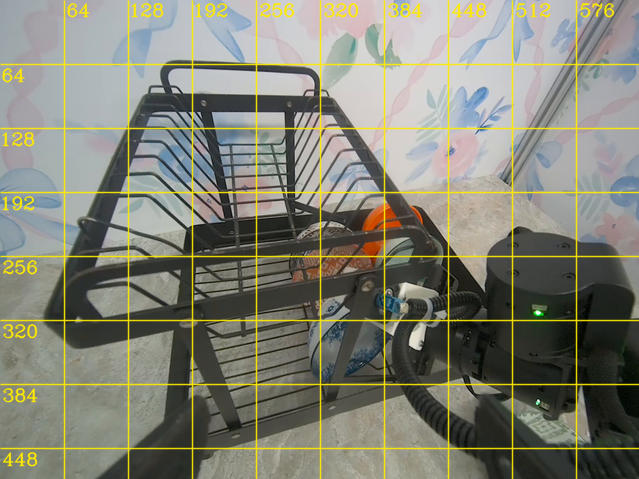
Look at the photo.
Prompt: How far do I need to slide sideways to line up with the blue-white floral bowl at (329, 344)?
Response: left: 1.1 centimetres

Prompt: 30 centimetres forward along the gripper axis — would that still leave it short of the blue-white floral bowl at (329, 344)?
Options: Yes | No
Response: No

